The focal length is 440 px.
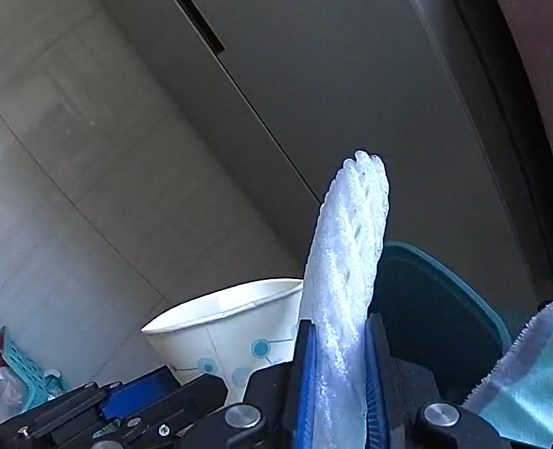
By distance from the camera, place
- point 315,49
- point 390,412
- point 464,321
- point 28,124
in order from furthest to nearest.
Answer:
1. point 28,124
2. point 315,49
3. point 464,321
4. point 390,412

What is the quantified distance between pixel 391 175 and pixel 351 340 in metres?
0.675

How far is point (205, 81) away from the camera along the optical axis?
3.303 feet

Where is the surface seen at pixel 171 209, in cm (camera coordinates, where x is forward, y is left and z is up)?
(134.1, 32.8, 4.5)

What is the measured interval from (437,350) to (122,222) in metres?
1.105

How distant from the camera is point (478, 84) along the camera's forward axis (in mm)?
516

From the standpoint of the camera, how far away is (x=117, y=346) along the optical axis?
4.313ft

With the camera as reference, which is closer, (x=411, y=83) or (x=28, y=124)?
(x=411, y=83)

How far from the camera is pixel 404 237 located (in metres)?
0.891

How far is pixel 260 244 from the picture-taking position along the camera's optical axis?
150.9 centimetres

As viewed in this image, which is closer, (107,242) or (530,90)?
(530,90)

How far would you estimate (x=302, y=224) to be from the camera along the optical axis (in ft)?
4.195

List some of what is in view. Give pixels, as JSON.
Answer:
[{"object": "white foam net sleeve", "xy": [344, 272]}]

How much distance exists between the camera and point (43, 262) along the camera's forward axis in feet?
3.835

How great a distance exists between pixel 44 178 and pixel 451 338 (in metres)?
1.168

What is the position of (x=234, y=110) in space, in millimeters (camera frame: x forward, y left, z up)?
(1013, 103, 268)

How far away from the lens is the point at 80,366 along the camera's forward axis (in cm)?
125.7
